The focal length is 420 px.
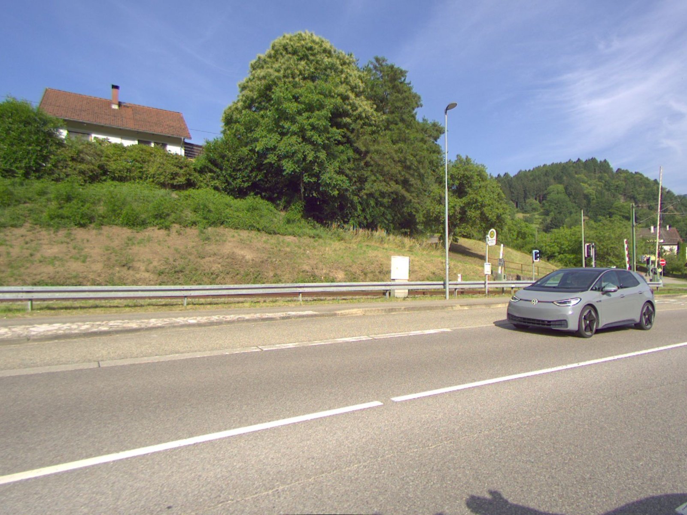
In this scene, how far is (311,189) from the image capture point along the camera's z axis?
31925 mm

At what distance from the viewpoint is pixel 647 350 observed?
785 centimetres

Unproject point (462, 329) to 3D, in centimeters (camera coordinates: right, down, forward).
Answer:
(275, 161, 987)

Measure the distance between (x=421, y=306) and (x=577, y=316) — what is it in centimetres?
558

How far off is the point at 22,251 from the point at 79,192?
5.45 meters

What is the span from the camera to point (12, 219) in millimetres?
21719

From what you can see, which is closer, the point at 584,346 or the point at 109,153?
the point at 584,346

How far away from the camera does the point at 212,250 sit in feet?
79.7

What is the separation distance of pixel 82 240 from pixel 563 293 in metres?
22.4

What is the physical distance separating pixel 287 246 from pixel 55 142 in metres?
15.6

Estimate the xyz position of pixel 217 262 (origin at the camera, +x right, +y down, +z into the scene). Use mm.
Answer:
(-7199, 297, 23804)

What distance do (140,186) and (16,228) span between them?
7834 millimetres

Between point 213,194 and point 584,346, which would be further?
point 213,194

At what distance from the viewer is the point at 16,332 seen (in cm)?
754

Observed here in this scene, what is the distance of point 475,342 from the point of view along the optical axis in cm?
820

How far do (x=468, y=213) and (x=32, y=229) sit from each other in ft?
107

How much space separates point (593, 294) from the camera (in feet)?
32.6

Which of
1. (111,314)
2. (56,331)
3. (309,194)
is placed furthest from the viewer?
(309,194)

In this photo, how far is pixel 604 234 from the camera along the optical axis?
7716 cm

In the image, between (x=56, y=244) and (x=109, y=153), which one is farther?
(x=109, y=153)

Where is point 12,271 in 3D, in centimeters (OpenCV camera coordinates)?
(-1513, 61, 1890)

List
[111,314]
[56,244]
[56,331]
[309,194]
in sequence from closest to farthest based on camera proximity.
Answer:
[56,331]
[111,314]
[56,244]
[309,194]

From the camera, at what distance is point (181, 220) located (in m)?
25.7
